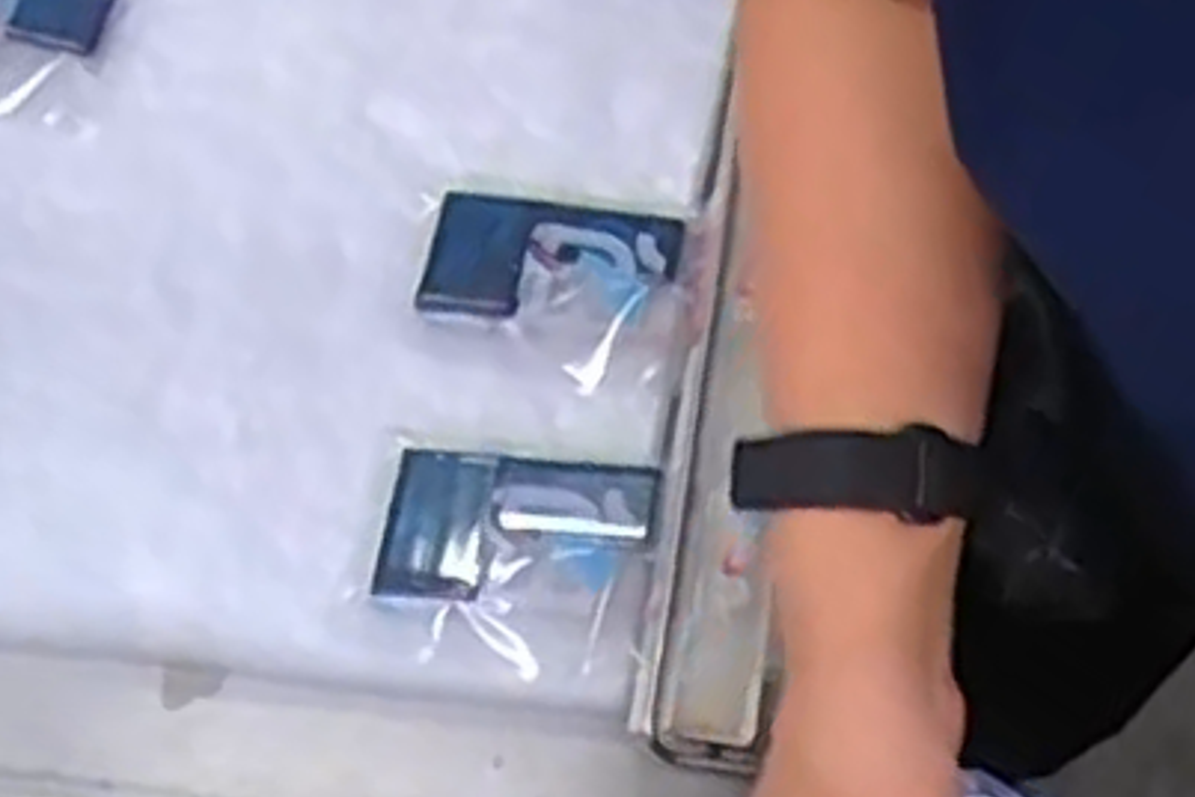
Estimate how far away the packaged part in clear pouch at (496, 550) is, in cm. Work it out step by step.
Edge pixels: (373, 563), (642, 563)
Actual size ≈ 9.6 cm
Size in pixels = 642 - 373 = 269 px
Focal length ≈ 1670 px
Depth = focal length * actual size / size in pixels = 1670 * 9.6 / 269 = 59.6 cm
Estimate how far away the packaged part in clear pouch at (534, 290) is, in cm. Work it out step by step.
Edge pixels: (431, 233), (677, 294)
Actual size ≈ 9.8 cm
Size in pixels = sqrt((677 - 431)^2 + (294 - 233)^2) = 253 px
Depth = focal length * actual size / size in pixels = 1670 * 9.8 / 253 = 64.7 cm
